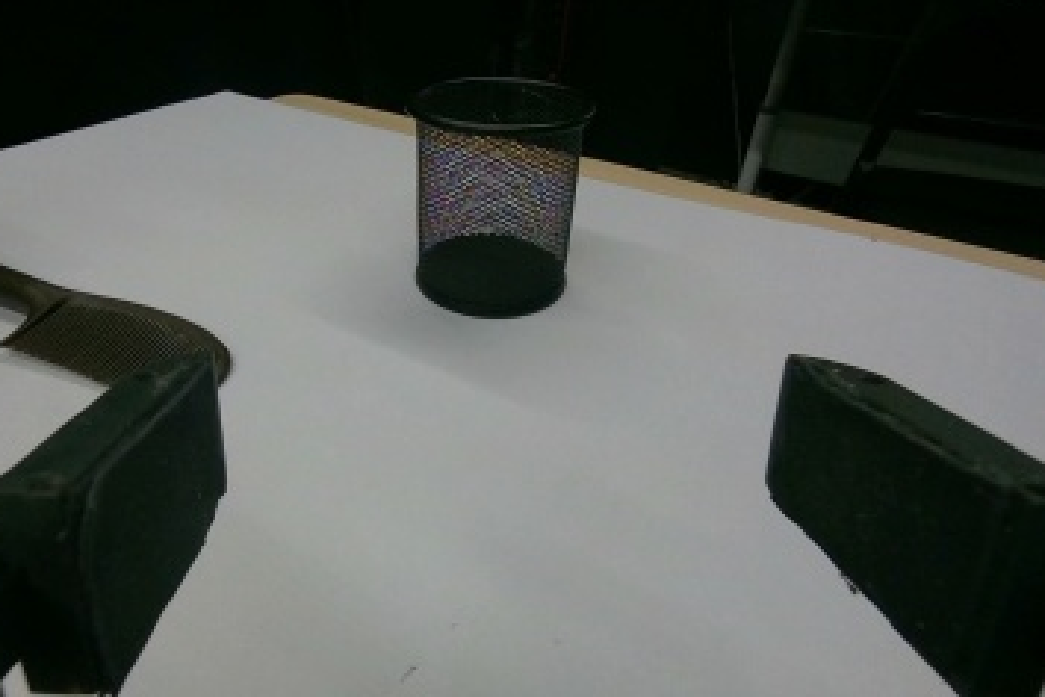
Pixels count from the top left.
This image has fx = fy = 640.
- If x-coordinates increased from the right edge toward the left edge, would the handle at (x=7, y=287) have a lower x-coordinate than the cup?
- no
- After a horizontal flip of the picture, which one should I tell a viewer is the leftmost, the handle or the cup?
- the cup
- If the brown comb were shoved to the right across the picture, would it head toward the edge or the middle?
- the middle
